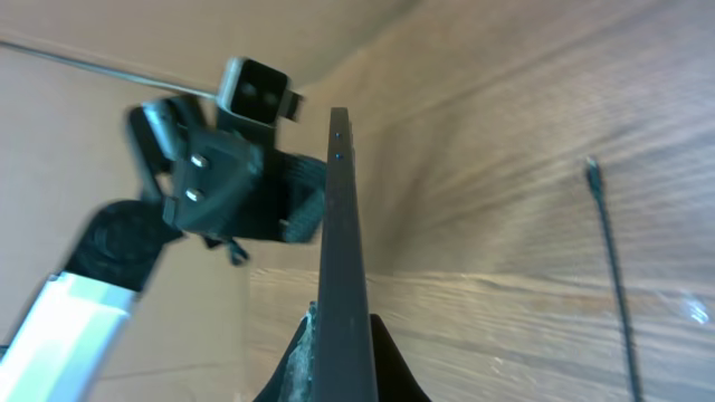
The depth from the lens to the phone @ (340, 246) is 88 mm.
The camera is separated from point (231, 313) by 905 mm.
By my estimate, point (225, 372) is 872 mm from the camera.
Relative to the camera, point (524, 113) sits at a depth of 363 mm.
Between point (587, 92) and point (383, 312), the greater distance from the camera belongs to point (383, 312).
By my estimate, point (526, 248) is 347 mm from the camera.
